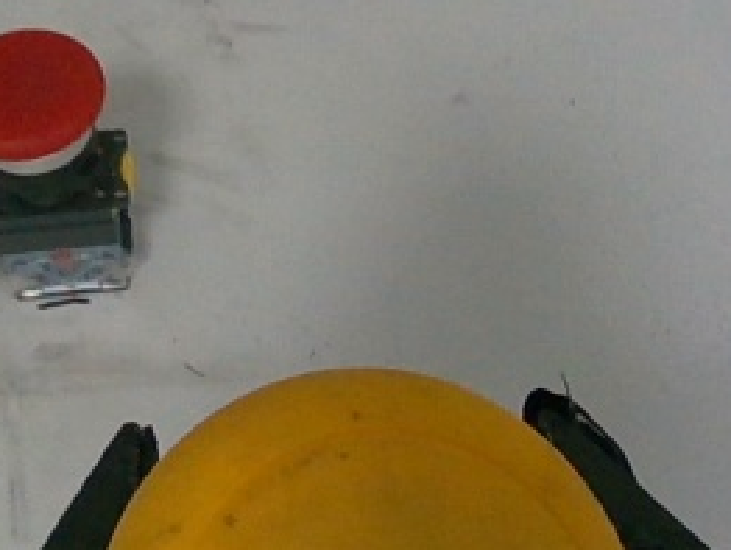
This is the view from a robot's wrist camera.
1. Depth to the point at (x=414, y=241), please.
About 32.1 cm.
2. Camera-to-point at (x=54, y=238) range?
27.9 cm from the camera.
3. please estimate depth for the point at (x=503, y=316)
Roughly 31.1 cm.
